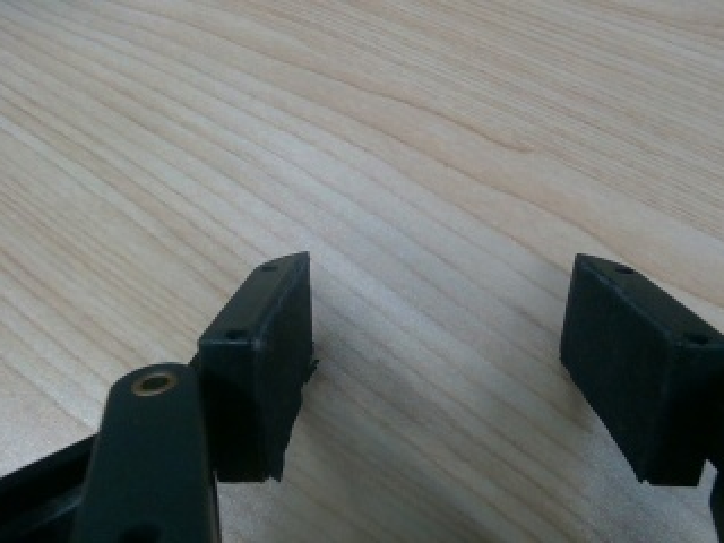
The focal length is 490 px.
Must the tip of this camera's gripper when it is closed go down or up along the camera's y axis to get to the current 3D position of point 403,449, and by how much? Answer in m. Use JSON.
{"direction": "down", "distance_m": 0.029}

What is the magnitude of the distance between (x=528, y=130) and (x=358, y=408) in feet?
0.301

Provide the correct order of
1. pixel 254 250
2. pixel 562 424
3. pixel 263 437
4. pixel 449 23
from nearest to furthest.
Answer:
pixel 263 437 < pixel 562 424 < pixel 254 250 < pixel 449 23

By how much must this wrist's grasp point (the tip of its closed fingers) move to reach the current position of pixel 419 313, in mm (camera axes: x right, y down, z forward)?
(-2, 3, 1)

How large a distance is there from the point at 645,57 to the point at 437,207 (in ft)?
0.301

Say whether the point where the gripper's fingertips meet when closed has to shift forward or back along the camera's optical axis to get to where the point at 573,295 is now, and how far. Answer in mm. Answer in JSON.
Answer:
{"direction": "back", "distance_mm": 24}

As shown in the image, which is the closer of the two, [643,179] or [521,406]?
[521,406]

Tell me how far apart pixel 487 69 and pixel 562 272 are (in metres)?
0.074

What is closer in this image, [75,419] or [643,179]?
[75,419]

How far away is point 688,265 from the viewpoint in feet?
0.373

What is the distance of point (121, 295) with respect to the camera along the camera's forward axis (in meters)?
0.119

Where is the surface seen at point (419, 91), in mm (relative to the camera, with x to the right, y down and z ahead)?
(18, -55, 148)

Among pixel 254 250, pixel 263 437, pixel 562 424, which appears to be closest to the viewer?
pixel 263 437

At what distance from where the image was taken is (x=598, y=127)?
0.138 metres

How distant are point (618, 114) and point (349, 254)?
0.091m

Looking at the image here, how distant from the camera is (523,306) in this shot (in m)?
0.111

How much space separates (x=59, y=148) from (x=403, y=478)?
129mm

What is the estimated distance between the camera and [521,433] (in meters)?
0.098

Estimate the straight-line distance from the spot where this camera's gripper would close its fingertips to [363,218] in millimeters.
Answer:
29

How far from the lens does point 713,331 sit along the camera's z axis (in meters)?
0.063

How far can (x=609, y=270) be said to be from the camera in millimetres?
81

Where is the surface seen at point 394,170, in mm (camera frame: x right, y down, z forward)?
(9, -27, 133)

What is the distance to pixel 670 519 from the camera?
0.288 ft

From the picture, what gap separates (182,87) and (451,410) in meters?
0.125

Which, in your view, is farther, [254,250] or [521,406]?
[254,250]

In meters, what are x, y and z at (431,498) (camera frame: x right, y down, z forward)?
(0.013, 0.043, 0.093)

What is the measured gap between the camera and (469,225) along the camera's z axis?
123mm
